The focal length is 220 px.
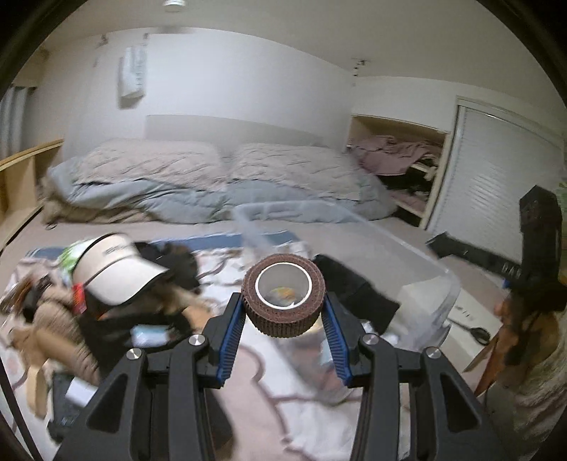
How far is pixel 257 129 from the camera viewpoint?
1184 millimetres

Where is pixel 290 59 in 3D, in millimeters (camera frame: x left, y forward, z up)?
(-56, 1011, 1159)

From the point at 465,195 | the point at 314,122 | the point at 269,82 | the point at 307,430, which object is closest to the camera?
the point at 307,430

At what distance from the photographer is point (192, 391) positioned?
5.1 centimetres

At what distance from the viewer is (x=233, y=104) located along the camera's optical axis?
1.049 m

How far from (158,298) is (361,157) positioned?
1487 millimetres

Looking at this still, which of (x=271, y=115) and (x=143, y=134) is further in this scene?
(x=271, y=115)

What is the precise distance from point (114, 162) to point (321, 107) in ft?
4.258

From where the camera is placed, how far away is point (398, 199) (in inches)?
49.02

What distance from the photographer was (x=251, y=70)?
3.194 feet

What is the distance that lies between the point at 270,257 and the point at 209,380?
74 millimetres

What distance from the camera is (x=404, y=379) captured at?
6.2 centimetres

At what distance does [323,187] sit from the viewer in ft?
3.387

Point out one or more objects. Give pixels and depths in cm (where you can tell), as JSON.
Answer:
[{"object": "black garment", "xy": [354, 287], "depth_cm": 41.0}, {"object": "white visor cap", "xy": [113, 270], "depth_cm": 29.5}, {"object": "patterned blanket", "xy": [269, 397], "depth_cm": 26.9}, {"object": "clear plastic bin", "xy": [418, 255]}]

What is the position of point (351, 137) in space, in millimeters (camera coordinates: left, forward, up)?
(-540, 1477, 819)

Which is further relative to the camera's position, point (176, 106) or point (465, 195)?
point (176, 106)

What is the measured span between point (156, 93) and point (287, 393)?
1342 millimetres

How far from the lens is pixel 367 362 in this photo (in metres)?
0.067
